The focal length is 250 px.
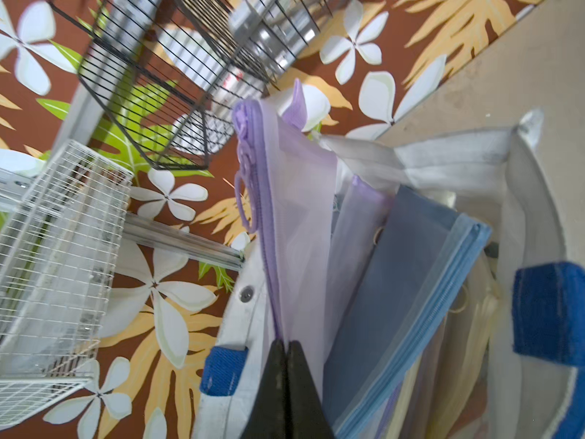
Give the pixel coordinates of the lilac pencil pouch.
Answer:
[296, 198]

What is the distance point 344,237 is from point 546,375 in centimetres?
14.0

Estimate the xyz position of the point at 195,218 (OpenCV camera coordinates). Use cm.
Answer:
(-21.5, -0.1, 53.4)

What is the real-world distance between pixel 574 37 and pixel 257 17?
41.7 cm

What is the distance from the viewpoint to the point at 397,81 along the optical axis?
41.4 centimetres

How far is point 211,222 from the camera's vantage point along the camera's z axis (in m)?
0.55

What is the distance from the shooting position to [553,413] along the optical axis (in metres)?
0.10

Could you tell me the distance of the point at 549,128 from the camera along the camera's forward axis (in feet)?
1.00

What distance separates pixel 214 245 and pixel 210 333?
0.19 m

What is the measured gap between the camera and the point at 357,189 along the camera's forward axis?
0.717 feet

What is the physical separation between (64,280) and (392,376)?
12.08 inches

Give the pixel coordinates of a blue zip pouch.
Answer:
(410, 274)

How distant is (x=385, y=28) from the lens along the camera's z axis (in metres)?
0.35

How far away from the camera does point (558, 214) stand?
0.354 ft

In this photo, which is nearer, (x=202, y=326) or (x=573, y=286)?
(x=573, y=286)

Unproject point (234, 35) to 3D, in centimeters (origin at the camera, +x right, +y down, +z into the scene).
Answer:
(-4.0, -11.6, 16.4)

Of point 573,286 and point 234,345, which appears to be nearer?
point 573,286

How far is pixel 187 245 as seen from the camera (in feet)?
1.82

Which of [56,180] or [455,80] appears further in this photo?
[455,80]
